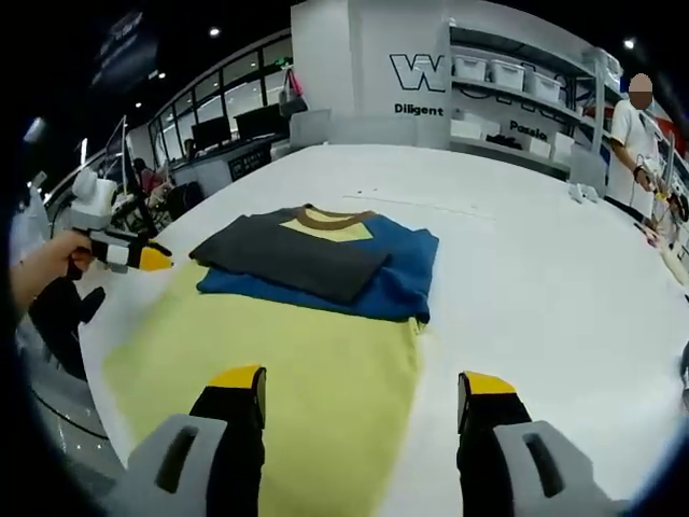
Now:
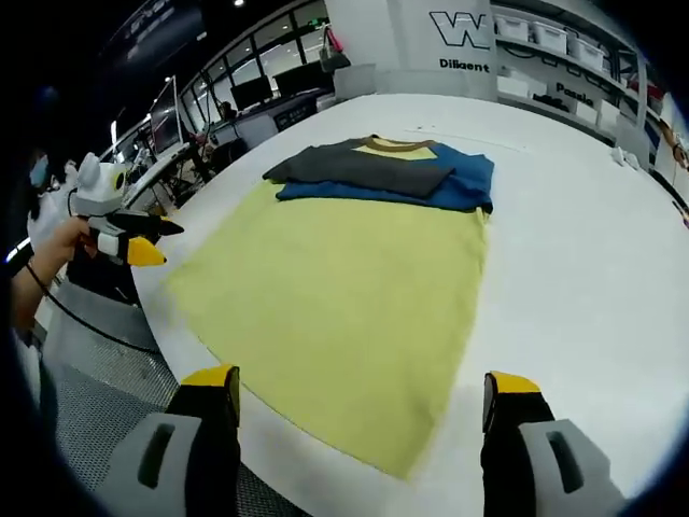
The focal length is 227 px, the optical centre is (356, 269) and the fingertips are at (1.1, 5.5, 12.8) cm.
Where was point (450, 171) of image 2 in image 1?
[384, 261]
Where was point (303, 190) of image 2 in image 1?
[222, 282]
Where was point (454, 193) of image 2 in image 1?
[385, 295]
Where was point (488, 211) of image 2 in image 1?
[424, 321]
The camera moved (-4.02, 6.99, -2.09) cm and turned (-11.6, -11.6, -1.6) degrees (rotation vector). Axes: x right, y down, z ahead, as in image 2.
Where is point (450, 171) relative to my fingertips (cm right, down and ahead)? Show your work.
In image 1: (384, 261)
Lens distortion: too large to triangulate
Estimated depth ≈ 25.8 cm
Right of the camera ≈ 12.3 cm
Down from the camera ≈ -12.8 cm
From the fingertips = (right, down, depth) − fingertips = (12.3, -12.8, 25.8) − (1.1, 5.5, 12.8) = (11.2, -18.3, 13.0) cm
Would closing now pinch that exact spot? no
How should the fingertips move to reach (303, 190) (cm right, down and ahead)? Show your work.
In image 1: (222, 282)
Lens distortion: too large to triangulate
Estimated depth ≈ 29.9 cm
Right of the camera ≈ -7.5 cm
Down from the camera ≈ -11.2 cm
From the fingertips = (right, down, depth) − fingertips = (-7.5, -11.2, 29.9) − (1.1, 5.5, 12.8) = (-8.6, -16.7, 17.1) cm
Would closing now pinch that exact spot? no
